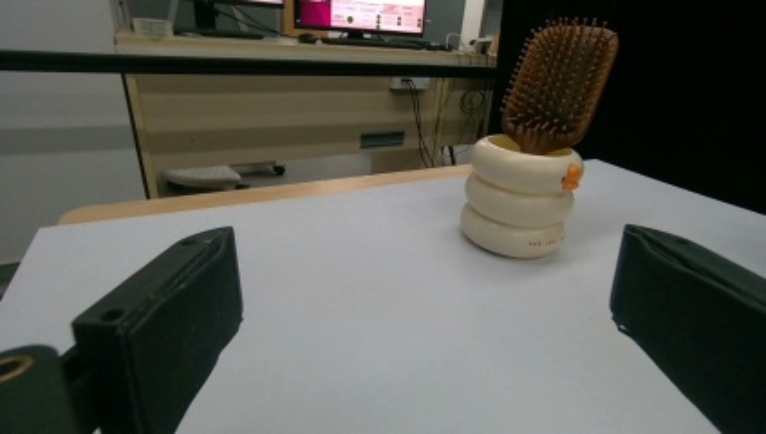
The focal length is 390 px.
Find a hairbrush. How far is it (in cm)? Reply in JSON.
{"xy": [562, 69], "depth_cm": 36.3}
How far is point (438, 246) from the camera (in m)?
0.38
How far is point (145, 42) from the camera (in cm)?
112.6
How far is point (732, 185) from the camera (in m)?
0.83
